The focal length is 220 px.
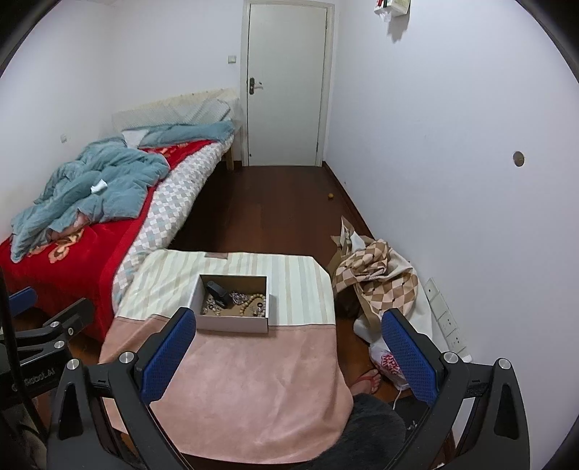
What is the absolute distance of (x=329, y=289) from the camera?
0.58m

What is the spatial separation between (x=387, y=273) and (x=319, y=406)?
699mm

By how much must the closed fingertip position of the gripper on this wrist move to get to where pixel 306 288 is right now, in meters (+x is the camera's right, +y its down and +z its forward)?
(0.049, 0.079, 0.454)

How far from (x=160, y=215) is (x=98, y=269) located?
1.175ft

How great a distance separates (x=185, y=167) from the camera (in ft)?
3.82

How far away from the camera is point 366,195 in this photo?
1461 millimetres

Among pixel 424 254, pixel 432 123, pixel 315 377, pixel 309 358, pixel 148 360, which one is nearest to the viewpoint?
pixel 148 360

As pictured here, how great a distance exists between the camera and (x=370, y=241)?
45.90 inches

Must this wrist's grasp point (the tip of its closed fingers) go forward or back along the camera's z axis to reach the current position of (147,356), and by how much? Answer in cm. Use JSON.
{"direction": "back", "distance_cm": 6.2}

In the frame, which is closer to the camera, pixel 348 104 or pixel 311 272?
pixel 311 272

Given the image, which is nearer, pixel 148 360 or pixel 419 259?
pixel 148 360

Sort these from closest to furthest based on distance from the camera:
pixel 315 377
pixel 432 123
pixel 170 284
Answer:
1. pixel 315 377
2. pixel 170 284
3. pixel 432 123

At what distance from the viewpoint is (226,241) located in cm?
141.3

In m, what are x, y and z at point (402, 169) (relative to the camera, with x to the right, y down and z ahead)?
(0.582, -0.386, 0.974)

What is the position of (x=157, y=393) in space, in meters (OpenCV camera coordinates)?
(-0.052, 0.058, 0.062)

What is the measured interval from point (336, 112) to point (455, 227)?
5.633 ft

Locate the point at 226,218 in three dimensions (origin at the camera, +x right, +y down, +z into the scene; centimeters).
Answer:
(-45.7, -20.1, 160.9)

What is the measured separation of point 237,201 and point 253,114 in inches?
40.73

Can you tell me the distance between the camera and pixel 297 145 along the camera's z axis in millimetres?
2319

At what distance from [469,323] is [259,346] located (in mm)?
704

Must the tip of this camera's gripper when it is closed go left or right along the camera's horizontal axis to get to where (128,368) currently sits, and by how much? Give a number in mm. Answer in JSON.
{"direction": "left", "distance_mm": 60}

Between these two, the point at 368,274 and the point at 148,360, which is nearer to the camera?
the point at 148,360

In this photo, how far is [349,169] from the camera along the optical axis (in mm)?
1729

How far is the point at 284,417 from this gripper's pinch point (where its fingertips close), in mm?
357

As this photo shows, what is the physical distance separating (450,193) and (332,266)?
65.5cm

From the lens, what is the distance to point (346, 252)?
1.07 metres

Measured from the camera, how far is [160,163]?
985 mm
